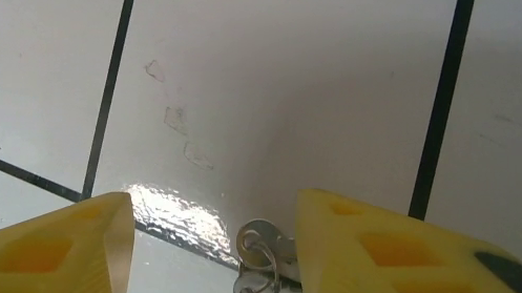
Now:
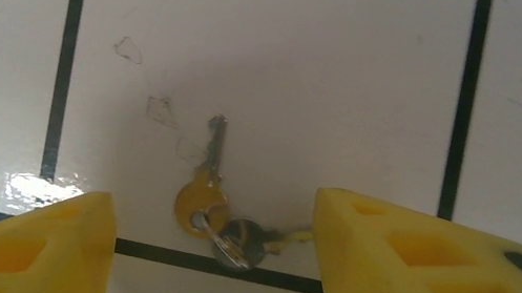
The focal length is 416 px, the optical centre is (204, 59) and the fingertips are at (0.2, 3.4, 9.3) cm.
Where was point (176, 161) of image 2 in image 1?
[184, 161]
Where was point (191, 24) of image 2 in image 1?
[201, 52]
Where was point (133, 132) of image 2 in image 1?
[154, 135]
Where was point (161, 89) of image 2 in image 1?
[176, 102]
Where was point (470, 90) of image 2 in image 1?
[440, 123]
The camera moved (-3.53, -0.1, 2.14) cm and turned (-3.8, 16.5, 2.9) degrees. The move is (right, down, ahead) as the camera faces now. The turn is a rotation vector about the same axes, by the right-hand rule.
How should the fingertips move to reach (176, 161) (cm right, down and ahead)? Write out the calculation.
Same point in image 1: (184, 161)
Lens distortion: small
With the camera's turn undone = (184, 161) rotated by (3.8, -16.5, -2.9) degrees = (65, 141)
Shift in x = 65 - 176 = -111 px
Pixels from centre = 65 - 204 = -139 px
Depth = (focal length * move right - pixels from centre * move ahead) / shift = (416 * (-3.53) - (-139) * 2.14) / (-111) = (-1468.48 - (-297.46)) / (-111) = -1171.02 / (-111) = 10.5 cm
Right of the camera = (x - centre x) * depth / focal length = (176 - 204) * 10.5 / 416 = -0.7 cm
Down from the camera = (y - centre y) * depth / focal length = (161 - 59) * 10.5 / 416 = 2.6 cm
Offset = (right, down, depth) - fingertips = (-0.7, 2.6, 10.5) - (0.2, 3.4, 9.3) = (-0.9, -0.8, 1.2) cm
Between the fingers? maybe
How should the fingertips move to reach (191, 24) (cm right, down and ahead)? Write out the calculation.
Same point in image 1: (201, 52)
Lens distortion: small
With the camera's turn undone = (201, 52) rotated by (3.8, -16.5, -2.9) degrees = (76, 27)
Shift in x = 76 - 191 = -115 px
Pixels from centre = 76 - 204 = -128 px
Depth = (focal length * move right - pixels from centre * move ahead) / shift = (416 * (-3.53) - (-128) * 2.14) / (-115) = (-1468.48 - (-273.92)) / (-115) = -1194.56 / (-115) = 10.4 cm
Right of the camera = (x - centre x) * depth / focal length = (191 - 204) * 10.4 / 416 = -0.3 cm
Down from the camera = (y - centre y) * depth / focal length = (24 - 59) * 10.4 / 416 = -0.9 cm
Offset = (right, down, depth) - fingertips = (-0.3, -0.9, 10.4) - (0.2, 3.4, 9.3) = (-0.5, -4.3, 1.1) cm
Between the fingers? no
